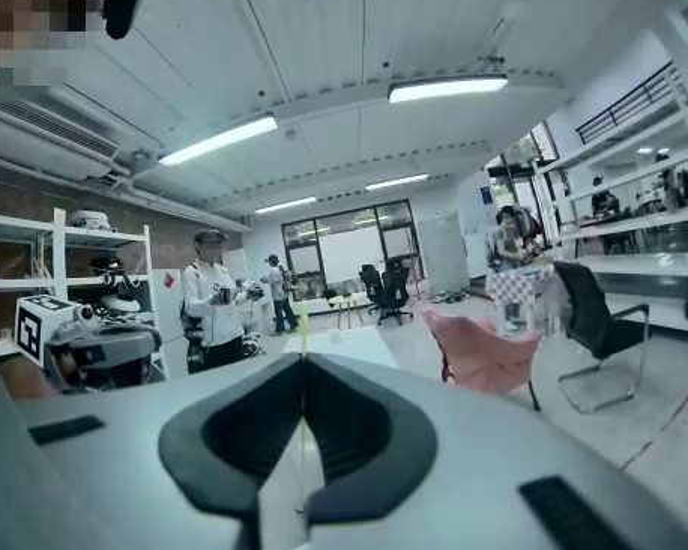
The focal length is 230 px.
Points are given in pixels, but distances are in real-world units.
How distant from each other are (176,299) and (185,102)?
6.725 feet

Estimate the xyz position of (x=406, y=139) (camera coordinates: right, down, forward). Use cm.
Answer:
(94.9, -189.0, 286.7)

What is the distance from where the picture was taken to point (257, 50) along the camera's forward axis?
1015 millimetres

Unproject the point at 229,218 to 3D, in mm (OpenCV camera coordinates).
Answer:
(-2314, -1105, 4088)

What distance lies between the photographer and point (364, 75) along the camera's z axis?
1521 mm

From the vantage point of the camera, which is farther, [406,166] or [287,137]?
[406,166]

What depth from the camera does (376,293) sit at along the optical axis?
4228 mm

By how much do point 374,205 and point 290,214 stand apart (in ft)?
5.952

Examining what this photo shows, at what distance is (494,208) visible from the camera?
192.61 inches

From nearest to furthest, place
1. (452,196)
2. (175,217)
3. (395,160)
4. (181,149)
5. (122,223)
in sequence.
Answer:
1. (181,149)
2. (122,223)
3. (175,217)
4. (395,160)
5. (452,196)

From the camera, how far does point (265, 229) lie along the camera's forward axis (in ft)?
15.216

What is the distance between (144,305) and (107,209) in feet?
4.209

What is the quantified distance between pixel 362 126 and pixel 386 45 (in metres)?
1.163

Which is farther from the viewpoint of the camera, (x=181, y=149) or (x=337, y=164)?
(x=337, y=164)

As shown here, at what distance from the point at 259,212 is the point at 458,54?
3706mm

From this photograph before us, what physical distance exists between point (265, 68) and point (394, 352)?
316.8 centimetres

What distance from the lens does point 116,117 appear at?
3.318ft

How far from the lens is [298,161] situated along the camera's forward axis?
289.7 cm

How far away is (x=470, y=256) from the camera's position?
4895mm

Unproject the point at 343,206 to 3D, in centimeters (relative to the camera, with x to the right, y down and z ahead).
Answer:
(0.6, -143.8, 465.1)

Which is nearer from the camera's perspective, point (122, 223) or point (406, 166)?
point (122, 223)

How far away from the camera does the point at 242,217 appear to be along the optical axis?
434.7cm

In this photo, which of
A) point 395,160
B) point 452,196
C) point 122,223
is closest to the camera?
point 122,223
